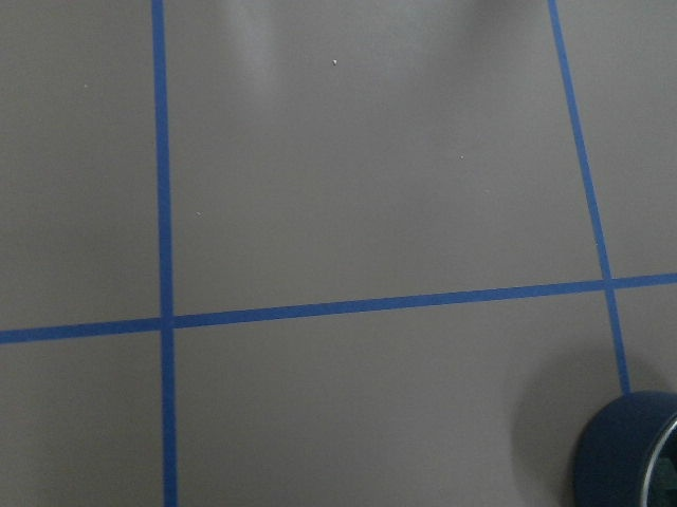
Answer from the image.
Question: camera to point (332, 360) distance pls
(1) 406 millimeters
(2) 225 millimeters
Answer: 1

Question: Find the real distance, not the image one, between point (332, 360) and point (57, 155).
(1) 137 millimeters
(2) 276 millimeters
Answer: 2

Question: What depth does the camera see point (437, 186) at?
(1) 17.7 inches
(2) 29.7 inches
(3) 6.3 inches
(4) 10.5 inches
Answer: 1

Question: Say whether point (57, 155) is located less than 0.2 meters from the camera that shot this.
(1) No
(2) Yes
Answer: 1

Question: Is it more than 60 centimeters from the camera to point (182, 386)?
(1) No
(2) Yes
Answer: 1

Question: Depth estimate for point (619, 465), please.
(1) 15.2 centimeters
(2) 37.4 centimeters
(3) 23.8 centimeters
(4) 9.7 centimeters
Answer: 2

